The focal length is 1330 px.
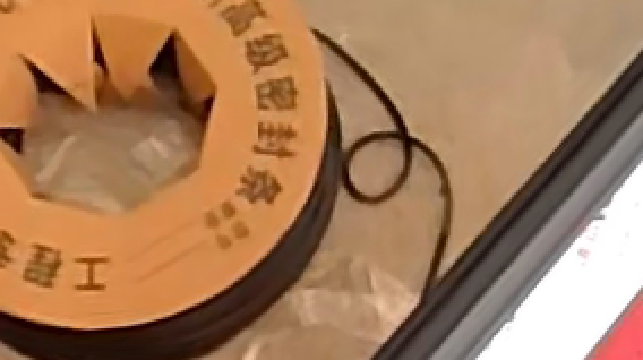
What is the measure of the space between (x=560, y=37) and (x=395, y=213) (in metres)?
0.275

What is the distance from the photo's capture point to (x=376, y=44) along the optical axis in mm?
1546

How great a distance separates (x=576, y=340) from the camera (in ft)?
1.720

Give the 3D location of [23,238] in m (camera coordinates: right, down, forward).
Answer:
(-0.295, 0.058, 1.329)

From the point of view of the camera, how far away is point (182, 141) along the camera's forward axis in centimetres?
148.5

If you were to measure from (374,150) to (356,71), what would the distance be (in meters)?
0.102

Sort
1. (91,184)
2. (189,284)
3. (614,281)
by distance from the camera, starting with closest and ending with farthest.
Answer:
(614,281)
(189,284)
(91,184)

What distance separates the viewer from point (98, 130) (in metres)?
1.478

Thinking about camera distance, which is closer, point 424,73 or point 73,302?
point 73,302

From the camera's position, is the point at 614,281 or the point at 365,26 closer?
the point at 614,281

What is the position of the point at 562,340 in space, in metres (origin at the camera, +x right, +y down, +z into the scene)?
(0.094, 0.063, 0.524)

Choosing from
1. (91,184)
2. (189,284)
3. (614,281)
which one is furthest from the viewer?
(91,184)

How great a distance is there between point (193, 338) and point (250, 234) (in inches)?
5.84

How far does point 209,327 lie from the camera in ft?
4.662

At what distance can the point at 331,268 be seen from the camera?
1451 mm

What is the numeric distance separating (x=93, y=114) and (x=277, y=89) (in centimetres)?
22.7

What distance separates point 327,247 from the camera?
4.779 ft

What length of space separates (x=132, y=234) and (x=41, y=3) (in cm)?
27.3

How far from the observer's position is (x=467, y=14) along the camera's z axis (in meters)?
1.535

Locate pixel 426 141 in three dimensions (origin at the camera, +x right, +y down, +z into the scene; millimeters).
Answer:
(118, -43, 1487)

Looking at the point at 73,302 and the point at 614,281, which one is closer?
the point at 614,281

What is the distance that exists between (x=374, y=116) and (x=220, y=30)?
209mm

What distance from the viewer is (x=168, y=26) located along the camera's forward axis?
1.420 metres
